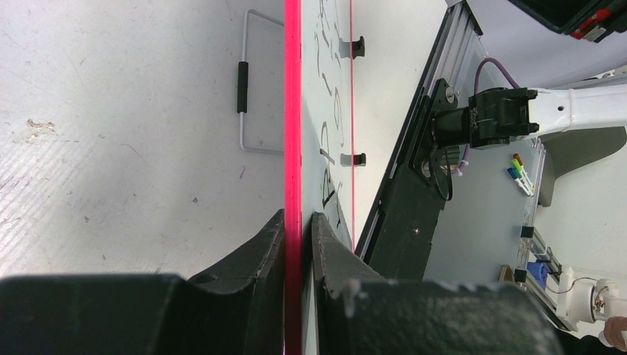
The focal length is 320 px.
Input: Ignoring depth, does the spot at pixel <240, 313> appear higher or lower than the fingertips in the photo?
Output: lower
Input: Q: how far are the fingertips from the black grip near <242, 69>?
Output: 24.0 centimeters
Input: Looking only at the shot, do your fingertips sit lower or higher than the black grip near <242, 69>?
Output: lower
